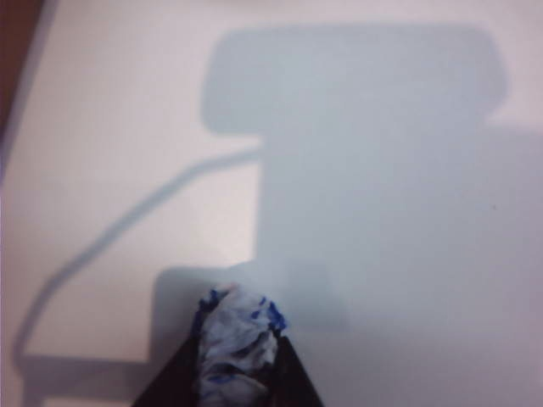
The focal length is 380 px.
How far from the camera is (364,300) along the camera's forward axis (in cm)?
11.2

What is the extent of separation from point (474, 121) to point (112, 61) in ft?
0.343

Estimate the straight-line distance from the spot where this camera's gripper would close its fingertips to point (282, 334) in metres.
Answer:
0.021

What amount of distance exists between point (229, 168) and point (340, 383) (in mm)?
71

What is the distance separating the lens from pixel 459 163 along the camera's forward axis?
10.8 centimetres

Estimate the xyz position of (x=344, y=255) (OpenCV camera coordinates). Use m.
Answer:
(0.020, 0.015, 0.112)

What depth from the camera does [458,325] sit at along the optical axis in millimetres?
110

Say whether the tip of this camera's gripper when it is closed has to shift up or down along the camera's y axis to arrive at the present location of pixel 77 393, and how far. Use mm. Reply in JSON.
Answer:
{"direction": "down", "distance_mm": 22}

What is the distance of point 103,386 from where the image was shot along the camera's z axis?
0.392 feet

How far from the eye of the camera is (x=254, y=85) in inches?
4.37

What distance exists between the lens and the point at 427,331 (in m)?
0.111

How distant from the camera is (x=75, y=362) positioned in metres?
0.120

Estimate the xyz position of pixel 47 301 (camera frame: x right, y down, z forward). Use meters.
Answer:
(-0.070, 0.031, 0.119)

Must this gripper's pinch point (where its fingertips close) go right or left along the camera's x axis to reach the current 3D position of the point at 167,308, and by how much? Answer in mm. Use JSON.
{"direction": "left", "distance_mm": 24}

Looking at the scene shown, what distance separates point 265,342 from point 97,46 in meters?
0.096

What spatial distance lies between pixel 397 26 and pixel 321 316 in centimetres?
8.5

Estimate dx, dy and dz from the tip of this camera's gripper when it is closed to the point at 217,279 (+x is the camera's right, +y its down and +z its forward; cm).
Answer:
(-0.9, -1.4, 1.9)

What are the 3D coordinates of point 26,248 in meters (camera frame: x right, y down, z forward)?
(-0.076, 0.014, 0.119)

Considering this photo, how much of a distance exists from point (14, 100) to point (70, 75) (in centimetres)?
1.7

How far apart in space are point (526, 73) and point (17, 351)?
0.561ft

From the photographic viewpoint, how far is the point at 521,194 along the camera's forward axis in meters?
0.107

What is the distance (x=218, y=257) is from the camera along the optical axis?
0.376 ft
